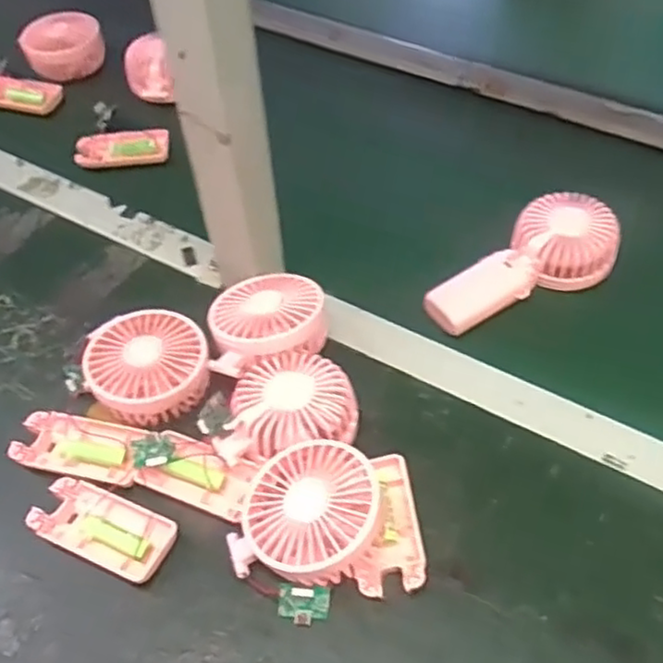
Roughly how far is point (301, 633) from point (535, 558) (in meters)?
0.159

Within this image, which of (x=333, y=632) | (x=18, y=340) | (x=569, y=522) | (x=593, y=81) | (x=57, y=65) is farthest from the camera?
(x=593, y=81)

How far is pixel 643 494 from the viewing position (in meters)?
0.460

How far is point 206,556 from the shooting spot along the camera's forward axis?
0.430 m

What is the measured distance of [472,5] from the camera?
106.4cm

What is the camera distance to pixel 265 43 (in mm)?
829

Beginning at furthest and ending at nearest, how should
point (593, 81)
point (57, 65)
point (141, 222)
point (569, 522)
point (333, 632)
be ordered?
point (593, 81) → point (57, 65) → point (141, 222) → point (569, 522) → point (333, 632)

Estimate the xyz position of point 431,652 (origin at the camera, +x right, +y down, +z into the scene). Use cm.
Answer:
(6.0, 19.2, 39.3)

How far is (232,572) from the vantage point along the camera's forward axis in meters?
0.422

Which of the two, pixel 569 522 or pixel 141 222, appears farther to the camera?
pixel 141 222

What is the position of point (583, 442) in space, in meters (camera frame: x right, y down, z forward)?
(0.184, 0.082, 0.493)

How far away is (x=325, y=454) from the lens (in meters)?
0.432

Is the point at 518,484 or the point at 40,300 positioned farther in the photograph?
the point at 40,300

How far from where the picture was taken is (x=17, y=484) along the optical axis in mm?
477

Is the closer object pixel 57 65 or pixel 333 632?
pixel 333 632

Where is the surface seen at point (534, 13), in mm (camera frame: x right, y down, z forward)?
(306, -474, 1075)

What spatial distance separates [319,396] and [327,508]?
0.089 metres

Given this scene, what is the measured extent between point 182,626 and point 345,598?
101mm

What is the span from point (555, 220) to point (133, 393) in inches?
14.93

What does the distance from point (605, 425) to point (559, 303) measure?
0.618 ft

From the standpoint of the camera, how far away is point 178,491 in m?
0.465

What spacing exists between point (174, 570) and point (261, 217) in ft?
0.879

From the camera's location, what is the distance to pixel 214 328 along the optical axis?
1.725ft
